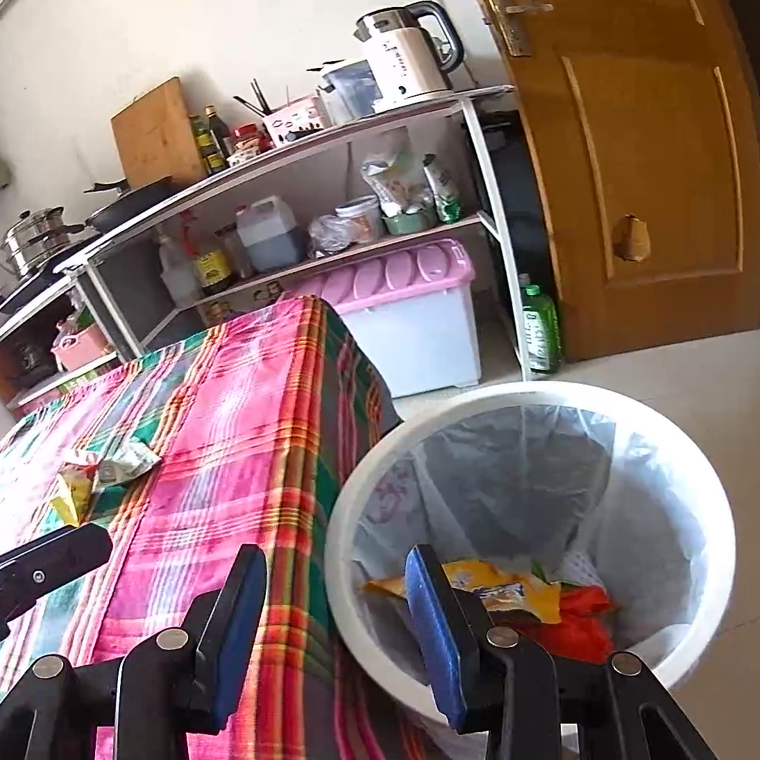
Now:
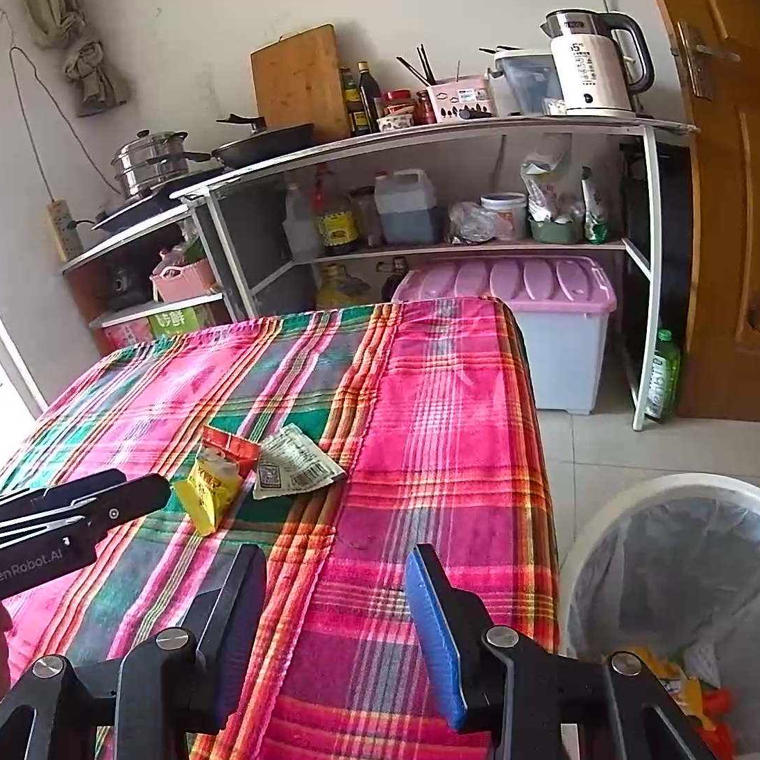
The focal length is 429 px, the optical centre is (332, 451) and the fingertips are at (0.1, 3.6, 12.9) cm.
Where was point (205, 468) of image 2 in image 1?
[66, 480]
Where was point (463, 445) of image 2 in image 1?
[245, 416]
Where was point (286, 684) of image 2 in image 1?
[108, 610]
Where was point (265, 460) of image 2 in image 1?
[105, 464]
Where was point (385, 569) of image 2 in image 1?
[177, 517]
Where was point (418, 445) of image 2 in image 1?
[213, 427]
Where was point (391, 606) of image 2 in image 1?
[177, 541]
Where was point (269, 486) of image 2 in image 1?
[107, 481]
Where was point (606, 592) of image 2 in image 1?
[433, 518]
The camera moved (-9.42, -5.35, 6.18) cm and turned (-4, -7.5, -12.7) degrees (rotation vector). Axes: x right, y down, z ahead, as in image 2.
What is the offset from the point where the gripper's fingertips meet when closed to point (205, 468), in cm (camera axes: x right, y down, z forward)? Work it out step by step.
Match in image 1: (66, 480)
Lens distortion: too large to triangulate
Depth by eye ≈ 25.9 cm
Right of the camera ≈ -8.0 cm
Down from the camera ≈ 1.1 cm
From the fingertips = (right, down, depth) - fingertips = (-8.0, 1.1, 25.9) - (0.1, 3.6, 12.9) = (-8.1, -2.5, 13.0) cm
Would closing now pinch that exact spot? no
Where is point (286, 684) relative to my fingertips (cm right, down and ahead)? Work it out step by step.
Match in image 1: (108, 610)
Lens distortion: significant, but it mostly cancels in the depth
Corrected for the turn = (108, 610) rotated by (4, 7.5, 12.7) degrees = (155, 526)
Disparity in y = 526 - 684 = -158 px
Pixels from centre = 526 - 451 = 75 px
Depth = (focal length × move down - pixels from centre × move ahead) / disparity = (429 × (-5.35) - 75 × 6.18) / (-158) = (-2295.15 - 463.5) / (-158) = -2758.65 / (-158) = 17.5 cm
Right of the camera ≈ -2.1 cm
Down from the camera ≈ 10.7 cm
From the fingertips = (right, down, depth) - fingertips = (-2.1, 10.7, 17.5) - (0.1, 3.6, 12.9) = (-2.2, 7.1, 4.6) cm
Would closing now pinch that exact spot? no
